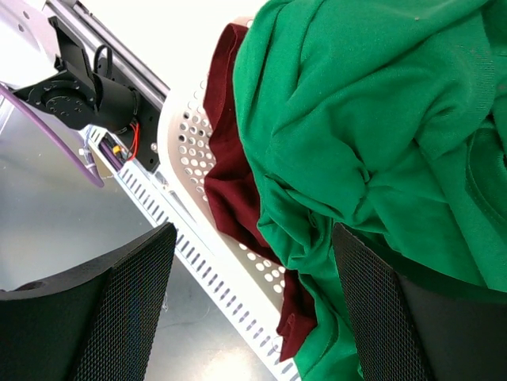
<question>Panning which way, right or left, would be sensible if you want the green garment seen at (372, 101) centred in the shot? Format: JSON</question>
<answer>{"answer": "right"}</answer>
<question>With 12 o'clock as straight ahead, which is closer to the direction of the green garment seen at (372, 101) for a viewer at the camera looking where it looks: 9 o'clock or 3 o'clock? Format: JSON</question>
<answer>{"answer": "3 o'clock"}</answer>
